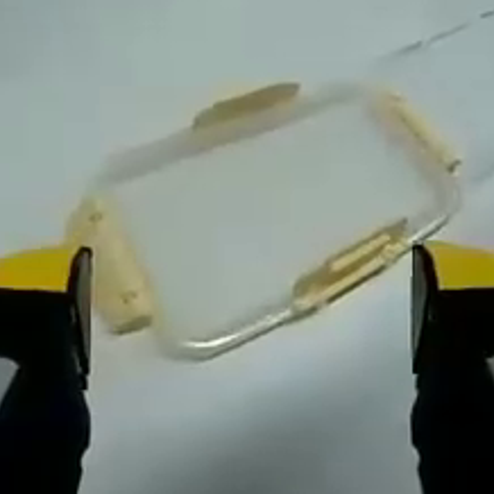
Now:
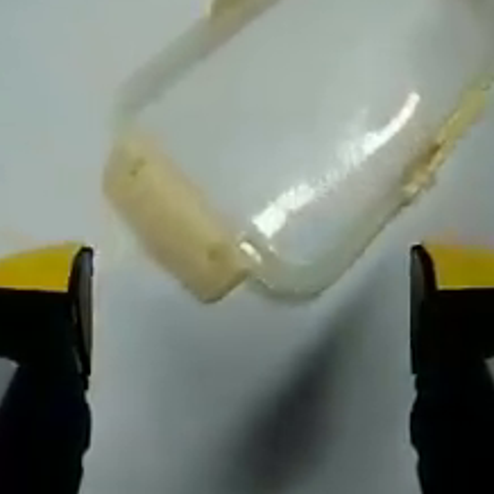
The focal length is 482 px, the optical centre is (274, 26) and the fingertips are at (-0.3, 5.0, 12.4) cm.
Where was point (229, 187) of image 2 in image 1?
[160, 256]
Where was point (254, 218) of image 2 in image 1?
[171, 284]
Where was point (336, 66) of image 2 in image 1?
[282, 195]
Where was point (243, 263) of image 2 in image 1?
[148, 312]
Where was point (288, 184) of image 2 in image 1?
[208, 268]
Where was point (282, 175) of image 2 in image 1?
[205, 261]
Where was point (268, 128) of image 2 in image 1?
[209, 223]
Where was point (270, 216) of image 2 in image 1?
[184, 286]
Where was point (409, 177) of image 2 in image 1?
[303, 293]
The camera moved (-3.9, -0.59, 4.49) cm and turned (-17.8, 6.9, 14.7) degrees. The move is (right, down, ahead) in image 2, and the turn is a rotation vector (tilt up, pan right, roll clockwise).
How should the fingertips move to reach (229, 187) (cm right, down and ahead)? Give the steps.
Same point in image 1: (160, 256)
Lens distortion: significant, but it mostly cancels in the depth
With the camera's turn undone = (160, 256) rotated by (17.8, -6.9, -14.7) degrees = (152, 123)
Shift in x = 152 - 229 = -77 px
Pixels from centre = 152 - 274 = -122 px
Depth = (focal length * move right - pixels from centre * move ahead) / shift = (482 * (-3.9) - (-122) * 4.49) / (-77) = (-1879.8 - (-547.78)) / (-77) = -1332.02 / (-77) = 17.3 cm
Right of the camera ~ -1.7 cm
Down from the camera ~ 6.1 cm
From the fingertips = (right, down, depth) - fingertips = (-1.7, 6.1, 17.3) - (-0.3, 5.0, 12.4) = (-1.4, 1.1, 4.9) cm
Would the fingertips close on that exact spot? no
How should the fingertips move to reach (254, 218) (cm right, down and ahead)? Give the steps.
Same point in image 1: (171, 284)
Lens distortion: significant, but it mostly cancels in the depth
With the camera's turn undone = (171, 284) rotated by (17.8, -6.9, -14.7) degrees = (170, 142)
Shift in x = 170 - 254 = -84 px
Pixels from centre = 170 - 274 = -104 px
Depth = (focal length * move right - pixels from centre * move ahead) / shift = (482 * (-3.9) - (-104) * 4.49) / (-84) = (-1879.8 - (-466.96)) / (-84) = -1412.84 / (-84) = 16.8 cm
Right of the camera ~ -0.7 cm
Down from the camera ~ 7.1 cm
From the fingertips = (right, down, depth) - fingertips = (-0.7, 7.1, 16.8) - (-0.3, 5.0, 12.4) = (-0.4, 2.1, 4.4) cm
Would the fingertips close on that exact spot? no
